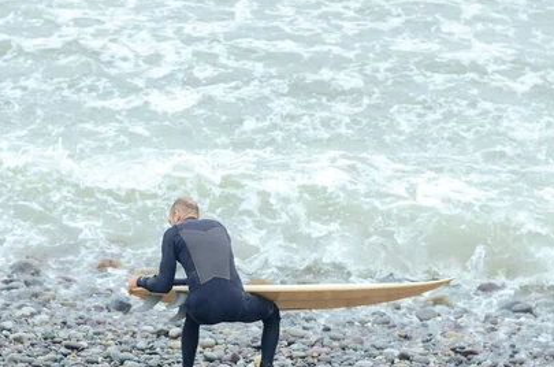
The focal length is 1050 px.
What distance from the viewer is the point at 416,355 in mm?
10124

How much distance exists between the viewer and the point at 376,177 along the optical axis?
14.7 metres

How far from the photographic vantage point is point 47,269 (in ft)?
40.0

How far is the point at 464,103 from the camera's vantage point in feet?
55.8

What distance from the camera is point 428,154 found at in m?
15.4

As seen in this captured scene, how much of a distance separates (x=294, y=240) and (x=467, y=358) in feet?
11.3

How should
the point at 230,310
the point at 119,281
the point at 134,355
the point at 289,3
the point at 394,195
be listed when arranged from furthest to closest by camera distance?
the point at 289,3
the point at 394,195
the point at 119,281
the point at 134,355
the point at 230,310

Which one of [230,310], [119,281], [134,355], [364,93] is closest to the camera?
[230,310]

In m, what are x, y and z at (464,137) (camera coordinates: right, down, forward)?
(2.81, -0.69, 15.91)

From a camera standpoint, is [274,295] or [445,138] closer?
[274,295]

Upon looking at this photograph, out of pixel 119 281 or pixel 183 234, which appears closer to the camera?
pixel 183 234

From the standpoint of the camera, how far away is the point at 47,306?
11.1 m

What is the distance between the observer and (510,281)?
12.5m

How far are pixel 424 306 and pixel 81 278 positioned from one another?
12.8 feet

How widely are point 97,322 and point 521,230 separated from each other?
574 cm

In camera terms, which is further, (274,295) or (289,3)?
(289,3)

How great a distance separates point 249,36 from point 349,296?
11181mm

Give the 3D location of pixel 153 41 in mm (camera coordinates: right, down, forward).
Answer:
(-2256, -2597, 19085)

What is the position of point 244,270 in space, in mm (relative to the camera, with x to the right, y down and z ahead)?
(-394, 1039, 12566)

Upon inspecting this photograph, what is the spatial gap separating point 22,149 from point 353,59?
6.32 meters

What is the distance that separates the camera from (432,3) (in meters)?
21.0

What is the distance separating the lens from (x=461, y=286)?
12314 mm

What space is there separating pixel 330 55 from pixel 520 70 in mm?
3280
